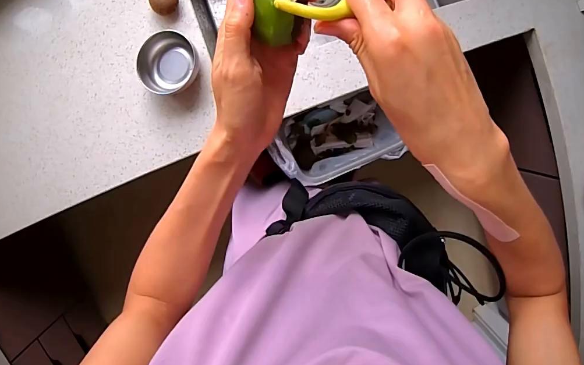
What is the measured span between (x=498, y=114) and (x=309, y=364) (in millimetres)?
884

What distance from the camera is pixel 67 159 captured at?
24.09 inches

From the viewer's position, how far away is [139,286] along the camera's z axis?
1.098 ft

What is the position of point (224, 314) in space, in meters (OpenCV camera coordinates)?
(-0.055, 0.108, 0.274)

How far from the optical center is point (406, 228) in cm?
43.8

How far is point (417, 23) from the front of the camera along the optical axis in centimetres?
16.8

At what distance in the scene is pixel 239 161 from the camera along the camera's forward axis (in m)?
0.278

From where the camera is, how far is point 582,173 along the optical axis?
0.618m

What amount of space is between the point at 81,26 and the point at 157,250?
522mm

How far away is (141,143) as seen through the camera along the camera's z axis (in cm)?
60.5

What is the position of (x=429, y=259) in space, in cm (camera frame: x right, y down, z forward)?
(17.5, 10.2, 42.9)

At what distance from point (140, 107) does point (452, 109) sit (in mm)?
558

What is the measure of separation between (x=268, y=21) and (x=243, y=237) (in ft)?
1.174

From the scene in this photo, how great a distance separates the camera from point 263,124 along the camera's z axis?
0.272 m

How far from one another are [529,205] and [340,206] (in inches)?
11.02

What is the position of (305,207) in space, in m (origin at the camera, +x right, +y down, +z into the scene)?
(0.018, 0.034, 0.490)

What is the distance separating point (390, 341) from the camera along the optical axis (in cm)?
26.8
